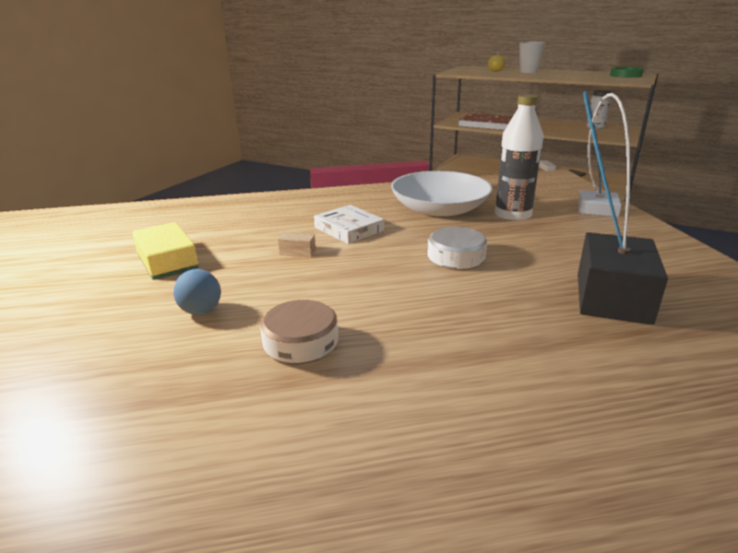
The real-world distance between the ball seen at (196, 292) and the spot at (596, 210) is approximately 69.0 cm.
In camera coordinates, the ball seen at (196, 292) has a depth of 60.8 cm.
In this image, the depth of the can seen at (457, 248) is roughly 72.1 cm.
Of the block seen at (297, 244) and the spot at (386, 348), the lower depth value goes to the spot at (386, 348).
The camera is separated from the box seen at (349, 223) by 84.0 cm.
The depth at the spot at (158, 276) is 72.5 cm.
Relative to the spot at (659, 276), the spot at (636, 232) is further back by 26.7 cm.
